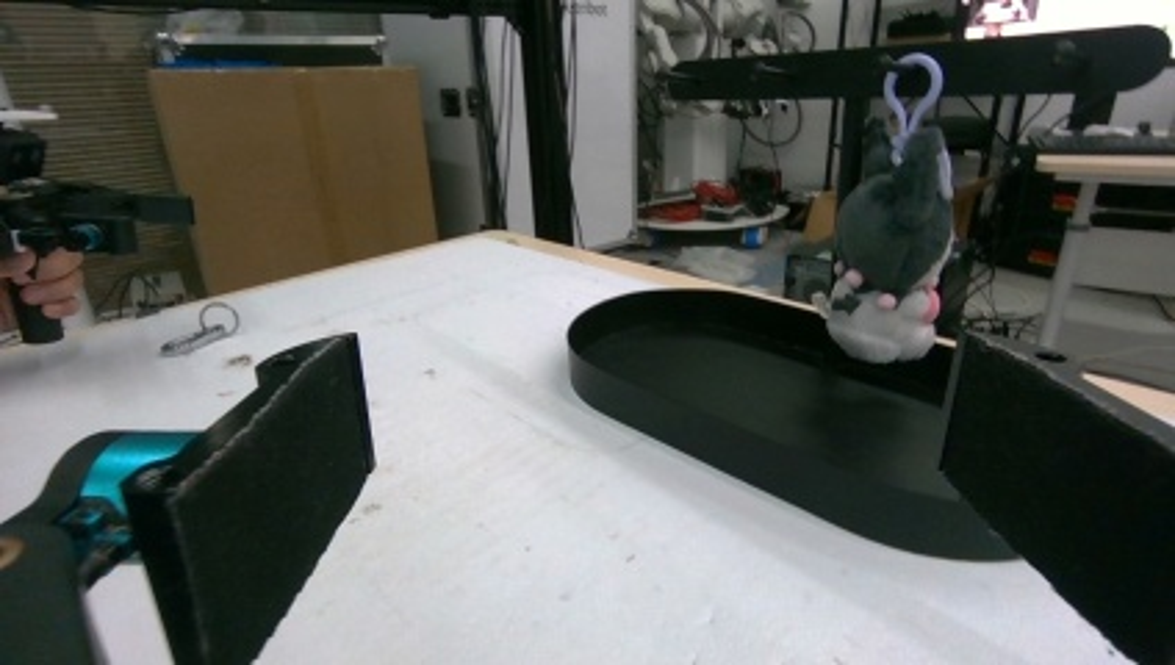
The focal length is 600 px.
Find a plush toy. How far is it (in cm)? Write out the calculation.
Pixel: (896, 228)
Opposite edges: (862, 359), (929, 128)
Span in the image = sqrt((929 - 862)**2 + (359 - 128)**2) = 241 px
Real span ~ 12.3 cm
Depth = focal length * real span / span in the image = 600 * 12.3 / 241 = 30.6 cm
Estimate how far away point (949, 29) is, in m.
2.566
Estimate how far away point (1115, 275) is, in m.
1.526
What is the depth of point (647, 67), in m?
2.806
